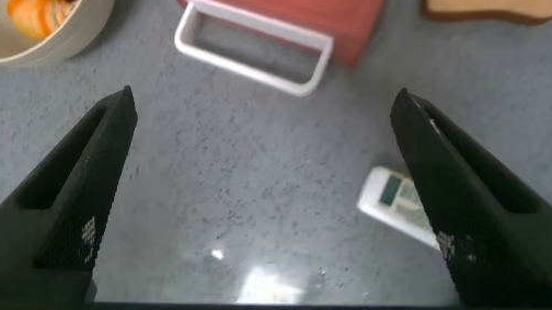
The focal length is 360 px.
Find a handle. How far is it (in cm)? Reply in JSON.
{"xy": [268, 25], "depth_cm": 32.3}
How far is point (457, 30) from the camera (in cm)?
33.5
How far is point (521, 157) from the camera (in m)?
0.306
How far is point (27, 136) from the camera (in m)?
0.424
